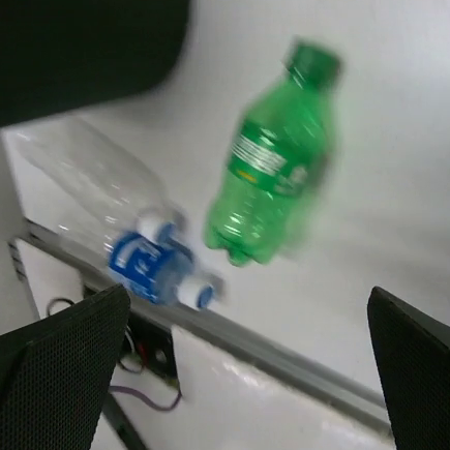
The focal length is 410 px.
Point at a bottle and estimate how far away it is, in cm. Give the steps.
Pixel: (283, 140)
Edges: (228, 251), (328, 51)
Size in the image = sqrt((328 - 228)**2 + (251 - 51)**2) = 224 px
Real size ~ 16.0 cm
Distance from the camera = focal length * real size / size in the image = 410 * 16.0 / 224 = 29.3 cm
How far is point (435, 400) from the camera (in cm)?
9.2
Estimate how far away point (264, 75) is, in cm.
31.1
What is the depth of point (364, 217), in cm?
30.4
